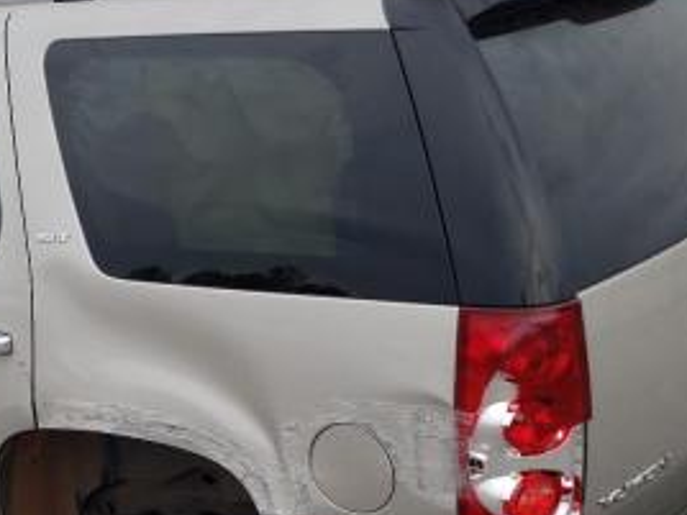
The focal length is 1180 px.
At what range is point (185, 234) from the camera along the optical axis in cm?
271

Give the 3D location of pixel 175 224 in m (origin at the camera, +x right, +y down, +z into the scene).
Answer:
(-0.39, -0.08, 2.73)

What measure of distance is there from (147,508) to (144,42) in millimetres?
1294

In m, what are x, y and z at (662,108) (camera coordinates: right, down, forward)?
(0.71, -0.33, 2.83)

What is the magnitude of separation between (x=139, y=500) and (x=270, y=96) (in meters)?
1.27

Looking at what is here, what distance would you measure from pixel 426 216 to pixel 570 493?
0.63m

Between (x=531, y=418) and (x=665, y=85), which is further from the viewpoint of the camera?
(x=665, y=85)

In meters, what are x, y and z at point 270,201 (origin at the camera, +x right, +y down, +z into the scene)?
(-0.16, -0.12, 2.61)

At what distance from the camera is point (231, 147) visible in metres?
2.67

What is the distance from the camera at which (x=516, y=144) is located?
2402 mm

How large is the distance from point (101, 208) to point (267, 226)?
49 centimetres

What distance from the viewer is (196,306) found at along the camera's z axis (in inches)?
105

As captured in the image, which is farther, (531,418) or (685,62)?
(685,62)

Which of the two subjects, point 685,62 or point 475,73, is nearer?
point 475,73

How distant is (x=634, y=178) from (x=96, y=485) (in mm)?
1647

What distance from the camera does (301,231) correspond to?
2.56 m

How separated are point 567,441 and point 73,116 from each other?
1.43 meters

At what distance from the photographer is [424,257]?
240cm

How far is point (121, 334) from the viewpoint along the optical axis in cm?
280

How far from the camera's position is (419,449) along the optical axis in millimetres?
2421

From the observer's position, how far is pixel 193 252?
2.70m
